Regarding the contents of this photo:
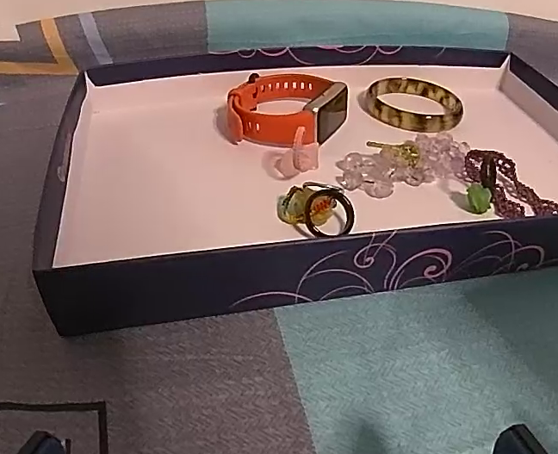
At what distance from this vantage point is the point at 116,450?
0.146 meters

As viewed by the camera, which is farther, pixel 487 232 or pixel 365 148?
pixel 365 148

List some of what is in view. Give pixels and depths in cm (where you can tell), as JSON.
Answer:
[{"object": "rubbery orange watch strap", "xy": [266, 120], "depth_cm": 27.0}, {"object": "glossy bangle", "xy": [413, 106]}, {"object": "cardboard-looking tray", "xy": [361, 281], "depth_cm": 19.4}, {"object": "teal-and-grey cloth", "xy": [361, 400], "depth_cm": 16.4}]

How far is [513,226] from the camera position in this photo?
19.2cm

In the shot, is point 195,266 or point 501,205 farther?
point 501,205

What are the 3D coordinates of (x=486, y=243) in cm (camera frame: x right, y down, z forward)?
(8.1, 0.5, 19.5)

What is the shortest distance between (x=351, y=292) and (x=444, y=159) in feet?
0.356

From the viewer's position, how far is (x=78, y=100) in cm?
27.9

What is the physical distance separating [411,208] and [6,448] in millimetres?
196

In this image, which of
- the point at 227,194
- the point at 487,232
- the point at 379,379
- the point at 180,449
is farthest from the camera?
the point at 227,194

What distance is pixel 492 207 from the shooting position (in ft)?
0.811

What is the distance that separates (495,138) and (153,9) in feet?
0.837

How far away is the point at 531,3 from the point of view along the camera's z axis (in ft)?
1.361

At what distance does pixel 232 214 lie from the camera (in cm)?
23.4

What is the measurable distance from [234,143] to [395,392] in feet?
0.540

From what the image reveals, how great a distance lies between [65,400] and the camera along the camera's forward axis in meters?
0.158

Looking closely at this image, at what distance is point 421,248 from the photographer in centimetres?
18.9

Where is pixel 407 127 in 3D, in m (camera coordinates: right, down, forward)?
(0.075, -0.059, 0.301)
